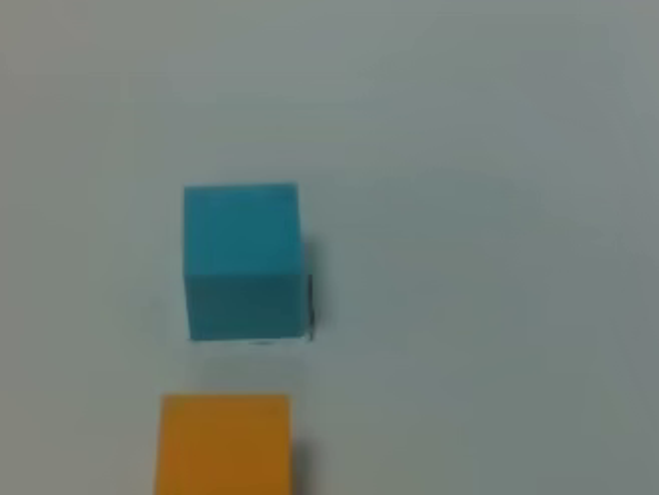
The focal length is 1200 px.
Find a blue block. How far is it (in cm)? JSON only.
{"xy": [245, 249], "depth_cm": 40.5}
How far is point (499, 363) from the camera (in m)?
0.428
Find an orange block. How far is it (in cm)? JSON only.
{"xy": [221, 443], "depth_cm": 36.0}
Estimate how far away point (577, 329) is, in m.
0.438
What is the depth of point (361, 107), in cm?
51.2
